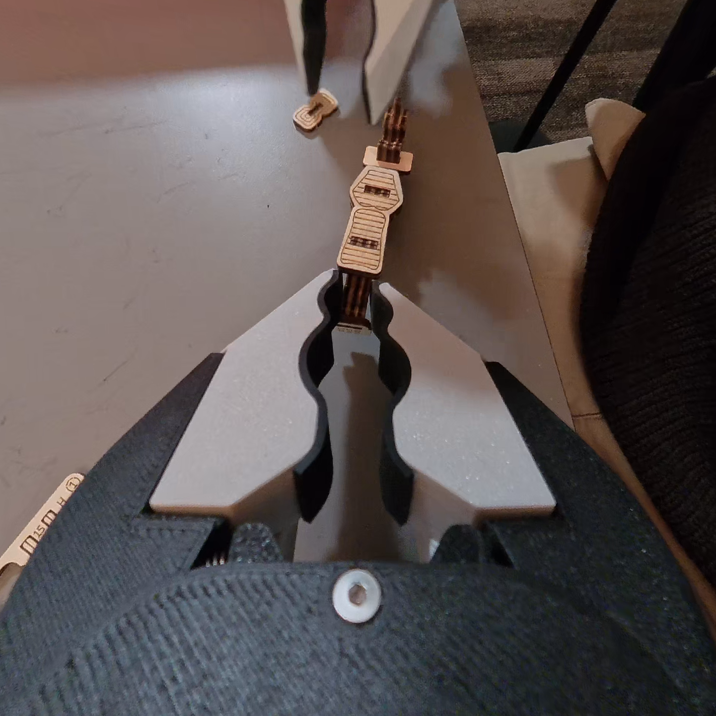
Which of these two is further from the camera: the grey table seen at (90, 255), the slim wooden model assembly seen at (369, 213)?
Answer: grey table
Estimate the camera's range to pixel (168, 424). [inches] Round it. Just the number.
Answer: 3
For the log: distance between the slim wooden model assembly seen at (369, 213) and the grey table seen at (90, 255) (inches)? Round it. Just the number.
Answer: 5
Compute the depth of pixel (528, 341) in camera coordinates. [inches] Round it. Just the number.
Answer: 7
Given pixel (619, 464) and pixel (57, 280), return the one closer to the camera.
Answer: pixel (57, 280)
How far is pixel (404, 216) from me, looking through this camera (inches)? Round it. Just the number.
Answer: 7
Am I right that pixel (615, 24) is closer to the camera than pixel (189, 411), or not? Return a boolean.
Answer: false
